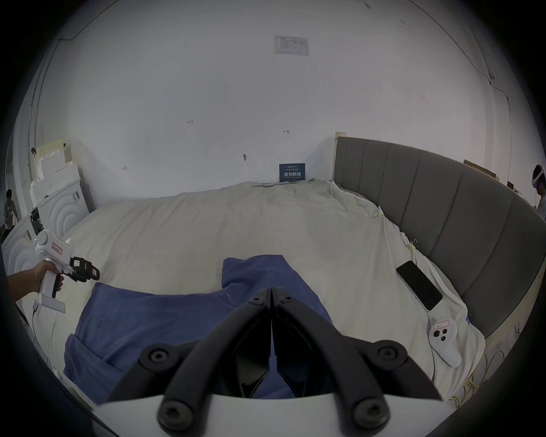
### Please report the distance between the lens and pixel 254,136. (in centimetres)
92.7 centimetres

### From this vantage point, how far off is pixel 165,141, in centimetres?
84.7 centimetres

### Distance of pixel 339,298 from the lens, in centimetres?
29.6 centimetres

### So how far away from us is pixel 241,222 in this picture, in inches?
22.7 inches

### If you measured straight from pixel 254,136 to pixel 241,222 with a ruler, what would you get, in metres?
0.638 metres

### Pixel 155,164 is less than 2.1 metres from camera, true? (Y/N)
Y

